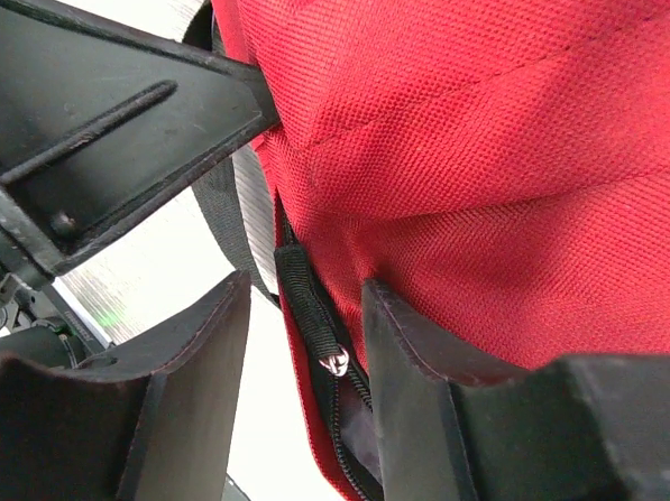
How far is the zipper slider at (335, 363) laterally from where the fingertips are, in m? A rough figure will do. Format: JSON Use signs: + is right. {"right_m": 0.01}
